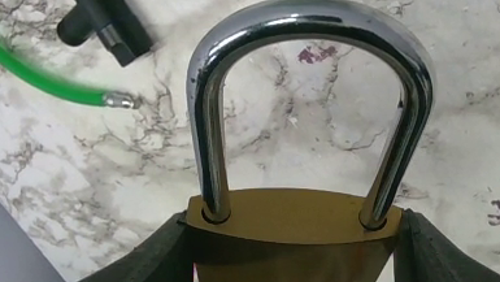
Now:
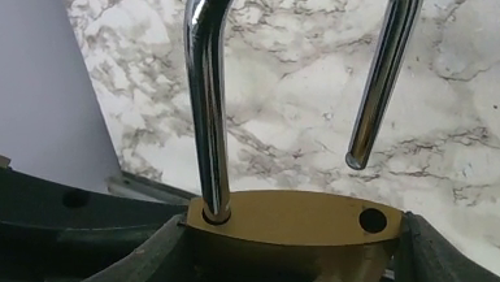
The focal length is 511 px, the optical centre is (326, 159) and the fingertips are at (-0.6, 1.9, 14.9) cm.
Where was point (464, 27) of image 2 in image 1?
[346, 101]
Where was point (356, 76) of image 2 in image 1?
[269, 169]
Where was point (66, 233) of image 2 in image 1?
out of view
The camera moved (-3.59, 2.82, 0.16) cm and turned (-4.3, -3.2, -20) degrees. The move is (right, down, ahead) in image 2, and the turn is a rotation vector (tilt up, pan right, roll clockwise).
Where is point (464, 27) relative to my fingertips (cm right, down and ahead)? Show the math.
In image 1: (346, 101)
Lens distortion: small
With the camera's turn undone = (346, 101) rotated by (4.3, 3.2, 20) degrees = (400, 78)
Shift in x = 400 - 464 = -64 px
Pixels from centre = 400 - 326 = 74 px
Depth = (focal length × move right - pixels from centre × move ahead) / shift = (511 × (-3.59) - 74 × 0.16) / (-64) = (-1834.49 - 11.84) / (-64) = -1846.33 / (-64) = 28.8 cm
Right of the camera = (x - centre x) × depth / focal length = (464 - 326) × 28.8 / 511 = 7.8 cm
Down from the camera = (y - centre y) × depth / focal length = (27 - 159) × 28.8 / 511 = -7.4 cm
Offset = (right, down, depth) - fingertips = (7.8, -7.4, 28.8) - (-0.6, 1.9, 14.9) = (8.4, -9.3, 13.9) cm
Is that point where the fingertips would close? no
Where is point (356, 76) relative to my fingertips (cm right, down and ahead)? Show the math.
In image 1: (269, 169)
Lens distortion: small
With the camera's turn undone = (269, 169) rotated by (4.3, 3.2, 20) degrees = (304, 116)
Shift in x = 304 - 356 = -52 px
Pixels from centre = 304 - 326 = -22 px
Depth = (focal length × move right - pixels from centre × move ahead) / shift = (511 × (-3.59) - (-22) × 0.16) / (-52) = (-1834.49 - (-3.52)) / (-52) = -1830.97 / (-52) = 35.2 cm
Right of the camera = (x - centre x) × depth / focal length = (356 - 326) × 35.2 / 511 = 2.1 cm
Down from the camera = (y - centre y) × depth / focal length = (76 - 159) × 35.2 / 511 = -5.7 cm
Offset = (right, down, depth) - fingertips = (2.1, -5.7, 35.2) - (-0.6, 1.9, 14.9) = (2.7, -7.6, 20.3) cm
Is that point where the fingertips would close? no
